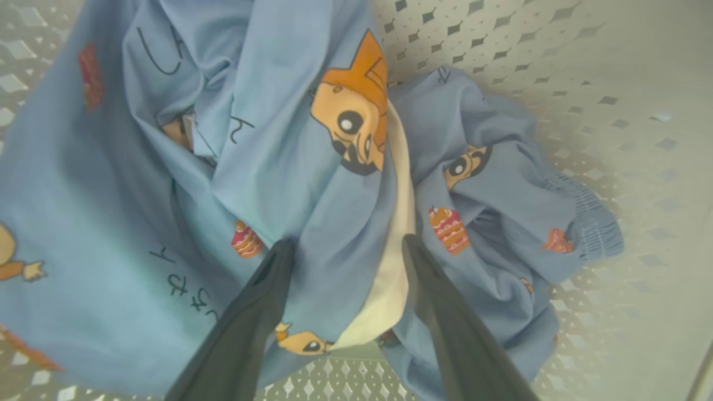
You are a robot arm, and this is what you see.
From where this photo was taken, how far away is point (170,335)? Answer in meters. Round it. 0.10 m.
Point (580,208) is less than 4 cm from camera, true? No.
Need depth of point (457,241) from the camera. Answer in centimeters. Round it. 10 cm.
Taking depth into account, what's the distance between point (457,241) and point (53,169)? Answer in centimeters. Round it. 13 cm.
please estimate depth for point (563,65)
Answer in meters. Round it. 0.09 m.
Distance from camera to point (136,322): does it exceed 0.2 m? No.
